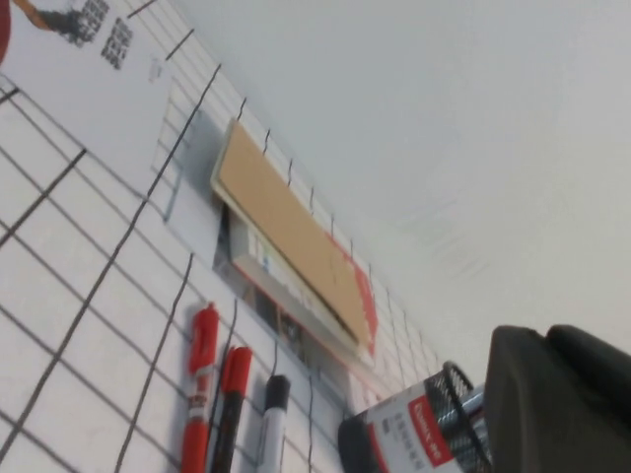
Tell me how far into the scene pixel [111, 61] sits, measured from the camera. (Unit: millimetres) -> 455 millimetres.
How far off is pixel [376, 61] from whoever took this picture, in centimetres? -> Somewhere near 73.2 centimetres.
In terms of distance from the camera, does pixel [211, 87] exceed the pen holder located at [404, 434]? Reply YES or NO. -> YES
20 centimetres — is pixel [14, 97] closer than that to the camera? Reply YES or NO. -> NO
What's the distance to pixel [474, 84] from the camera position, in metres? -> 0.747 metres.
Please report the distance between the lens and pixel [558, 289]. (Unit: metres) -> Maybe 0.893 metres.
